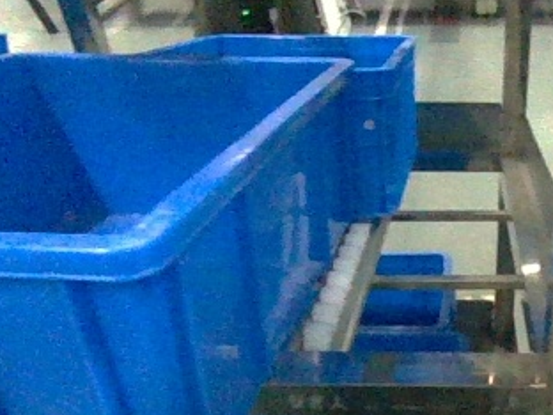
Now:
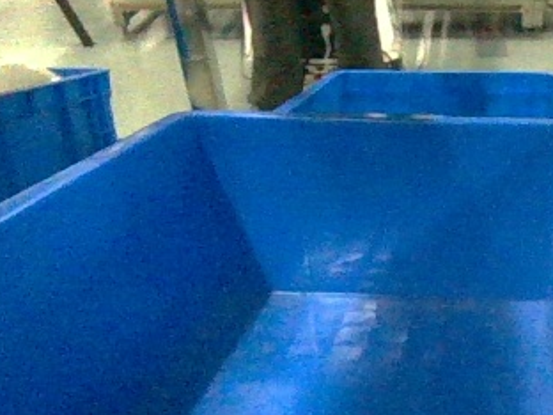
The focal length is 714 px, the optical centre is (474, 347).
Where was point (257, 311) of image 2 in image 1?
[93, 227]
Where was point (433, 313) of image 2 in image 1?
hidden
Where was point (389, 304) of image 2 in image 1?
hidden
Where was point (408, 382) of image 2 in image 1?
hidden
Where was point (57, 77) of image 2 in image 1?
out of view
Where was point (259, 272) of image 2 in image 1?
[98, 197]
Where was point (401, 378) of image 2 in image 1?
hidden
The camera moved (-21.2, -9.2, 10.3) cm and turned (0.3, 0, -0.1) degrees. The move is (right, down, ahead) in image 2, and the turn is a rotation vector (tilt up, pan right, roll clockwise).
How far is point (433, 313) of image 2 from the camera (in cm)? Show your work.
In image 1: hidden, so can't triangulate
Estimated depth ≈ 66.2 cm
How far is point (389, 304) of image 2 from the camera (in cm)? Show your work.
In image 1: hidden, so can't triangulate
Estimated depth ≈ 67.5 cm
